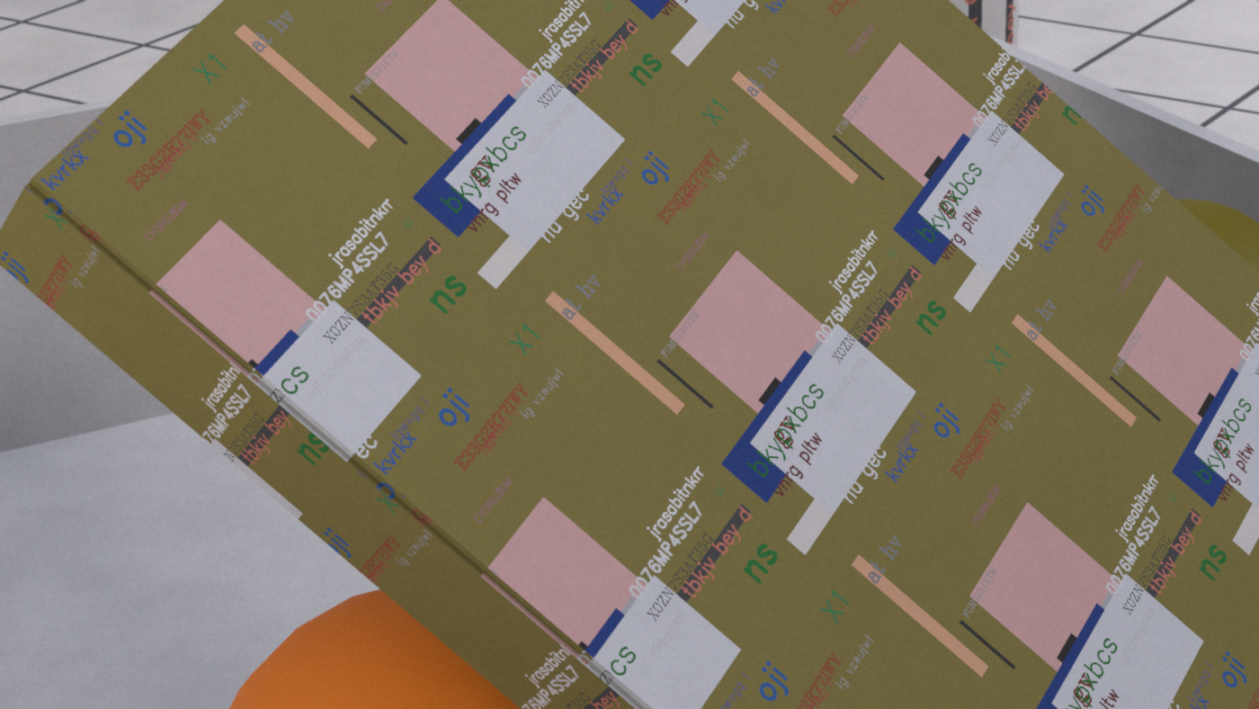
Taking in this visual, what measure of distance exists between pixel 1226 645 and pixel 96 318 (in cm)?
16.4

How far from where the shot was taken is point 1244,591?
41.6cm

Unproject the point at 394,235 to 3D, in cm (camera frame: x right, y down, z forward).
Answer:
(-3.1, -1.6, 37.7)

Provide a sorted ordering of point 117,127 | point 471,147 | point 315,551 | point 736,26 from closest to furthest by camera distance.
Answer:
1. point 117,127
2. point 471,147
3. point 736,26
4. point 315,551

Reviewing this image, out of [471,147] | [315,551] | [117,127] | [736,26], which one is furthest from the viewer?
[315,551]

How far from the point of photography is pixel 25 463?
2.014 ft

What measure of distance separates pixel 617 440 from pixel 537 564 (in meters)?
0.023

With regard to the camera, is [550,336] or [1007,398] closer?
[550,336]

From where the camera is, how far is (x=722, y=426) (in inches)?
15.24

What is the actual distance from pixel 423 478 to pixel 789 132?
0.088 metres

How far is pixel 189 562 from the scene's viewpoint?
0.570m

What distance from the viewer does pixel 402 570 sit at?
368 millimetres

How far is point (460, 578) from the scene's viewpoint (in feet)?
1.189

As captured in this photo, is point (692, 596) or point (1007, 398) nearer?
point (692, 596)

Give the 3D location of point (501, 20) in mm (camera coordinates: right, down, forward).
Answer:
(-18, -46, 403)

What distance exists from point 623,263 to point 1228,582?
0.101 metres

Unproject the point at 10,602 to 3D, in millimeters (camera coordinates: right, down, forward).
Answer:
(-119, 48, 556)

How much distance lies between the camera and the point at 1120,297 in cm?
43.3

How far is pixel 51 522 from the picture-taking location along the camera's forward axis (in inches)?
23.14

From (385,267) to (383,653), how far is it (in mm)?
51

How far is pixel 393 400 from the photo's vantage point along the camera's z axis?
365mm
